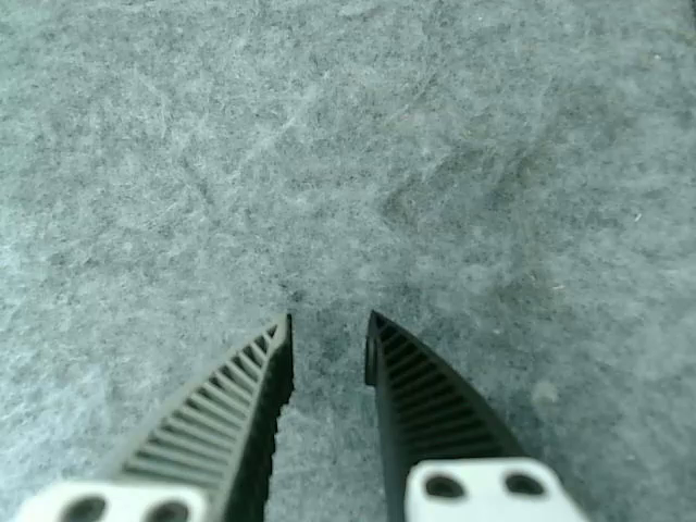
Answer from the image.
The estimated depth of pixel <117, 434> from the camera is 15 centimetres.
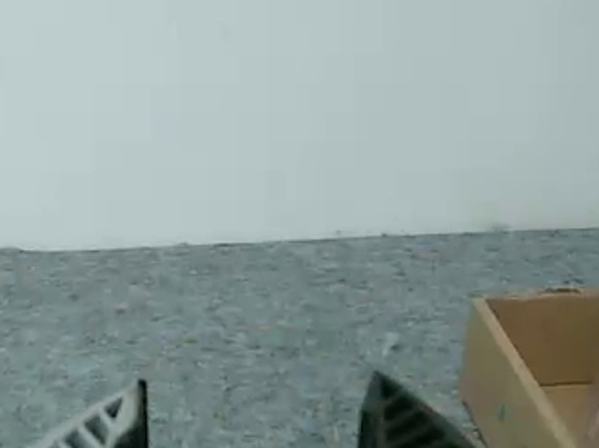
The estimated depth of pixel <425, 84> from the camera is 46 centimetres.
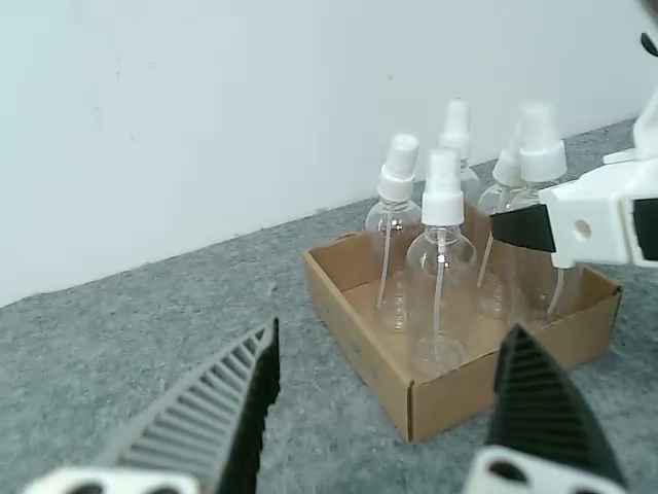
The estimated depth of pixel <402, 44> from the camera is 46 centimetres.
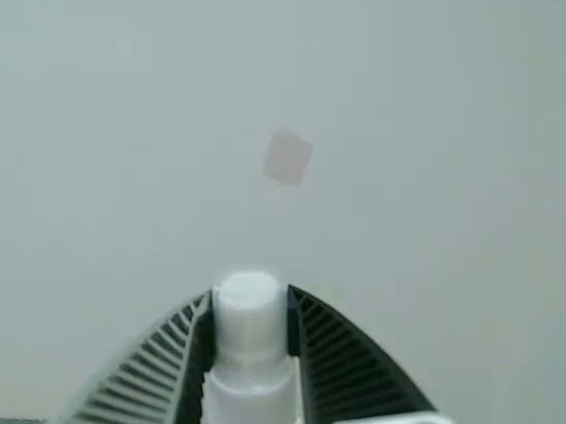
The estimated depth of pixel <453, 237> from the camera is 63 centimetres.
